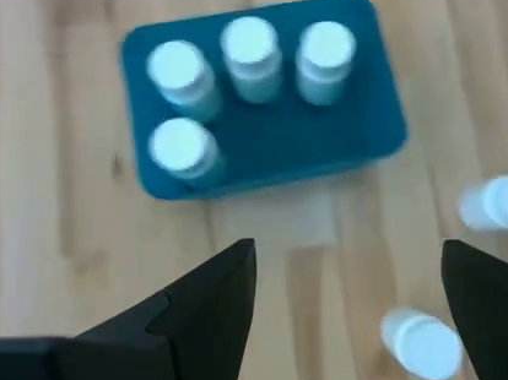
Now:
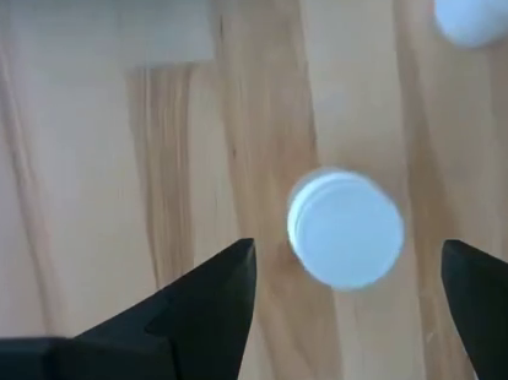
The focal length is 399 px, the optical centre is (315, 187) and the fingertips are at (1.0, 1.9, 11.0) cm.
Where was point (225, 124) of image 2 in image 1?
[341, 279]
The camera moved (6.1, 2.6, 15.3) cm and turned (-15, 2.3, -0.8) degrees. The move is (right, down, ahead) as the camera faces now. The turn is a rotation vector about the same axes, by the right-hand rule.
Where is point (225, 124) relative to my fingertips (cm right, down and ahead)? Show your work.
Match in image 1: (341, 279)
Lens distortion: small
Without the rotation = (341, 279) rotated by (15, -2.3, 0.8) degrees = (324, 173)
Shift in x = 324 - 225 = 99 px
Pixels from centre = 324 - 315 = 9 px
Depth = (focal length * move right - pixels from centre * move ahead) / shift = (399 * 6.1 - 9 * 15.3) / 99 = (2433.9 - 137.7) / 99 = 2296.2 / 99 = 23.2 cm
Right of the camera = (x - centre x) * depth / focal length = (225 - 315) * 23.2 / 399 = -5.2 cm
Down from the camera = (y - centre y) * depth / focal length = (124 - 187) * 23.2 / 399 = -3.7 cm
Offset = (right, down, depth) - fingertips = (-5.2, -3.7, 23.2) - (1.0, 1.9, 11.0) = (-6.2, -5.6, 12.2) cm
Would the fingertips close on that exact spot? no
